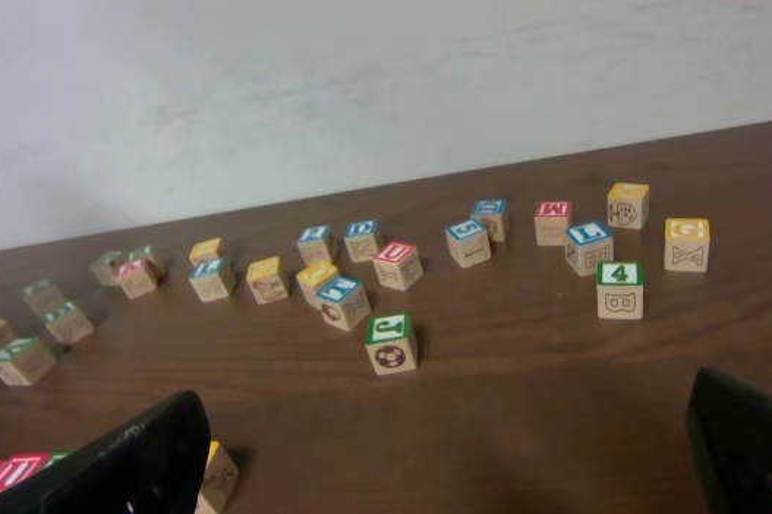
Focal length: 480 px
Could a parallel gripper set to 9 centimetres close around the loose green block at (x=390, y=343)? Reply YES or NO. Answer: YES
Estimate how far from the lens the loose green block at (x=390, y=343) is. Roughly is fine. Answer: 33 centimetres
